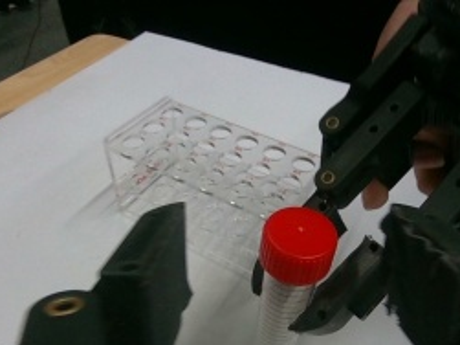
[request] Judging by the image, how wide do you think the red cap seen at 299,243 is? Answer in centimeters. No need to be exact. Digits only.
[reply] 2
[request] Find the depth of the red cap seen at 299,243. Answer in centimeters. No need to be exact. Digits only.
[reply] 11
